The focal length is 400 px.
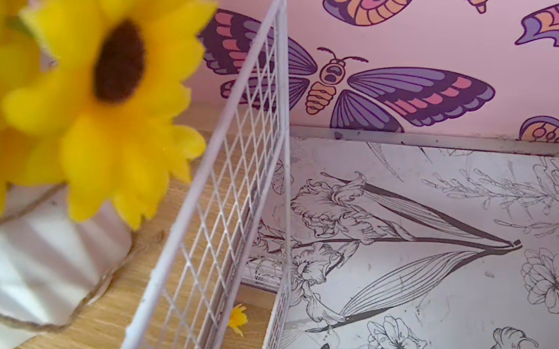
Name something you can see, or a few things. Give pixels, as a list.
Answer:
- wire side panel (214, 257)

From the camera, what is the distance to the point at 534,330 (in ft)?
1.290

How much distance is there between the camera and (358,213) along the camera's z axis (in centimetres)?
47.3

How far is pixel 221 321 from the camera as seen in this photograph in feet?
0.532

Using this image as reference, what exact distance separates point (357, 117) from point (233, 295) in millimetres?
421

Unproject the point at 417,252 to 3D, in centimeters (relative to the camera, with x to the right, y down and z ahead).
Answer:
(15.0, 7.9, 44.4)

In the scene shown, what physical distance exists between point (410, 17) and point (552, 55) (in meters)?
0.163

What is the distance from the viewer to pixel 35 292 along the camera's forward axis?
139 mm

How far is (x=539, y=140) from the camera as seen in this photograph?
1.764 ft

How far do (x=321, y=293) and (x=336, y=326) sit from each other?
3.5cm

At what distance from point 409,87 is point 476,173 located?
0.128 meters

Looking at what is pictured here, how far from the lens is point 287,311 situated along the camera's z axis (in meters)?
0.410

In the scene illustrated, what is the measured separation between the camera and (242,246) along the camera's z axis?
0.180 metres

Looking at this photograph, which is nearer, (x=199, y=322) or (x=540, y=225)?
(x=199, y=322)

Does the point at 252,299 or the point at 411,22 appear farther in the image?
the point at 411,22

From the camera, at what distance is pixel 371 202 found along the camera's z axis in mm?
481

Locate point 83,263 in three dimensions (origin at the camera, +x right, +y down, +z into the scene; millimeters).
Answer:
(-75, 32, 152)

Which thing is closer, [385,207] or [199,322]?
[199,322]
